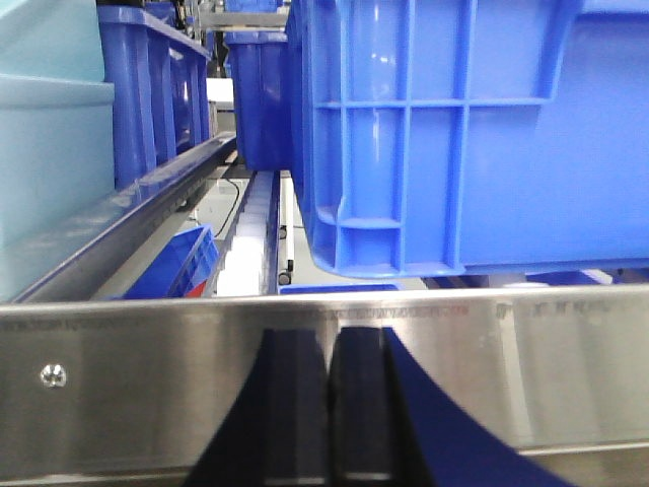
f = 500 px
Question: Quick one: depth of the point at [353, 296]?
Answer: The point at [353, 296] has a depth from the camera of 206 mm.

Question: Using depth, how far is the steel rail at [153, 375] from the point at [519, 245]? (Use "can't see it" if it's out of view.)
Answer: Measured point to point, the steel rail at [153, 375] and the point at [519, 245] are 188 mm apart.

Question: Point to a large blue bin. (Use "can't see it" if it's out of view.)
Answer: [456, 132]

